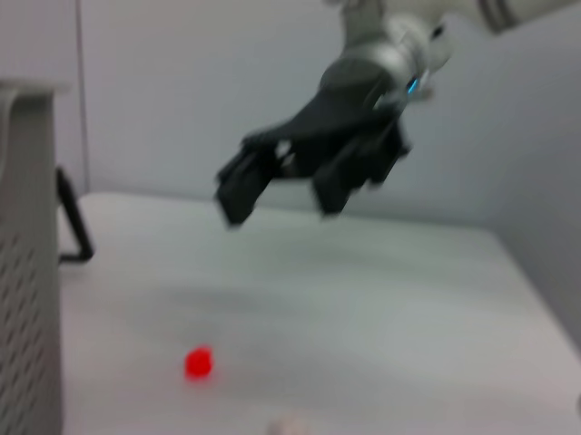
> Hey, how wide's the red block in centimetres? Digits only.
2
